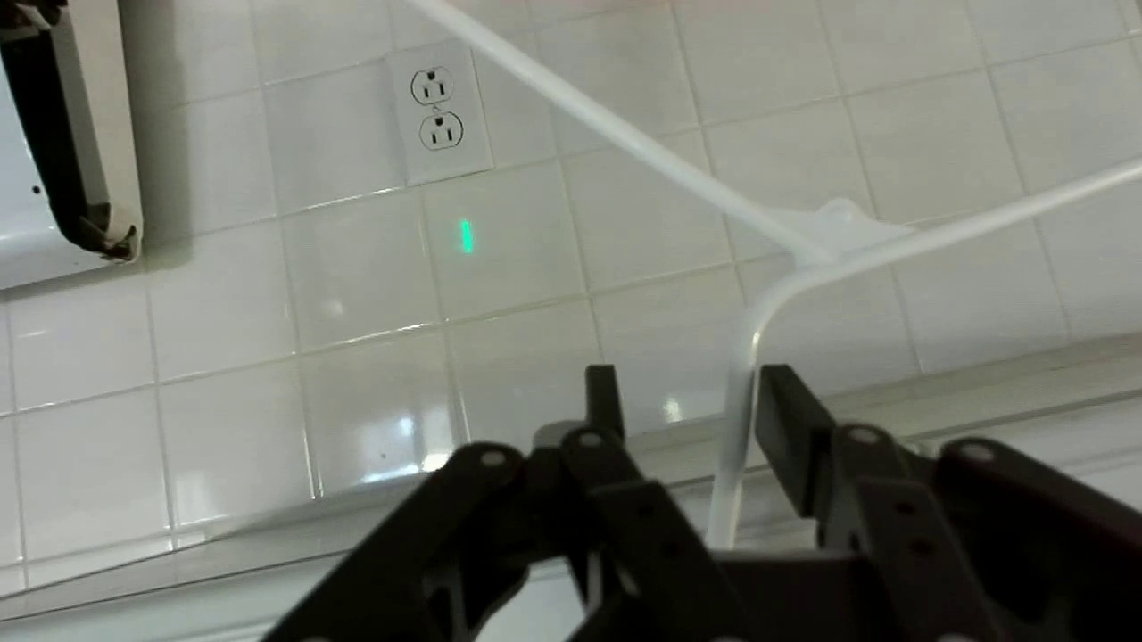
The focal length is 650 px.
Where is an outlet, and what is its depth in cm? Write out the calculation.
Position in the image: (438, 110)
Endpoints: (425, 47), (452, 177)
Span in pixels = √((452 - 425)² + (177 - 47)²) = 133 px
Actual span ≈ 11.9 cm
Depth = focal length × actual span / span in pixels = 650 × 11.9 / 133 = 58.2 cm
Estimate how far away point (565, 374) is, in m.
0.52
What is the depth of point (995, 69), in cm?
53.3
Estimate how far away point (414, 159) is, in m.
0.55
